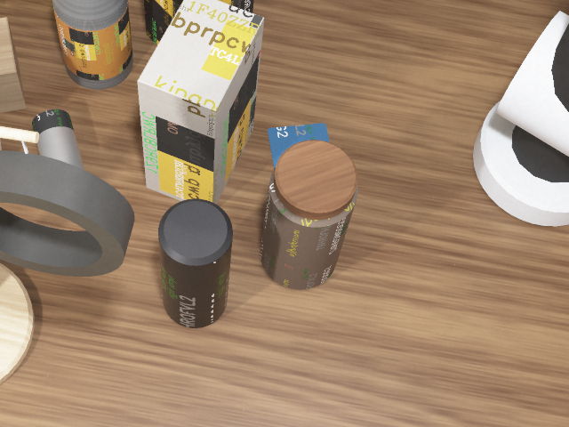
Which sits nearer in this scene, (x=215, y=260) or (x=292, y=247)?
(x=215, y=260)

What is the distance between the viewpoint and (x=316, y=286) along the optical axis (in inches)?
33.24

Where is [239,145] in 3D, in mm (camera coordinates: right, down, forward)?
(-39, -59, 878)

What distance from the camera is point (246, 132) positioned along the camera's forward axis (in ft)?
2.91

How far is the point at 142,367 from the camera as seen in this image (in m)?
0.81

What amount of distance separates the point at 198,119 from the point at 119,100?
0.20m

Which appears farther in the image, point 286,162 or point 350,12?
point 350,12

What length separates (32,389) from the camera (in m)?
0.79

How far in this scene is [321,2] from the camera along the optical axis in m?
0.99

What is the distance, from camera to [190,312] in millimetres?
791

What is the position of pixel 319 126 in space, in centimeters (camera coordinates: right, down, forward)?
(3.2, -7.9, 92.2)

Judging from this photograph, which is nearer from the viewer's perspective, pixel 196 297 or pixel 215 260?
pixel 215 260

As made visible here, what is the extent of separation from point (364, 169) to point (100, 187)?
411 millimetres

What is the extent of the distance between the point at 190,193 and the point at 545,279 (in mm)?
313

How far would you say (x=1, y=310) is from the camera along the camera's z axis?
806mm

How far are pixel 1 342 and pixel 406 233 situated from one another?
349 millimetres

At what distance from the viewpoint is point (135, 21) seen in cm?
95.9

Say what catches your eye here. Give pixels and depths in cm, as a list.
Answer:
- can [195,261]: 70.9 cm
- box [199,99]: 73.0 cm
